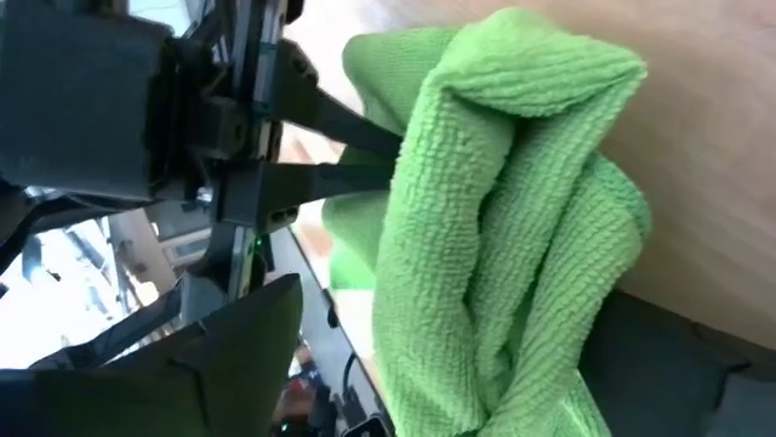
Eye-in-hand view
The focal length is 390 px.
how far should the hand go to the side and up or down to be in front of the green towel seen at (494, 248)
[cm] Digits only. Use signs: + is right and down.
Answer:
1.3, -1.9
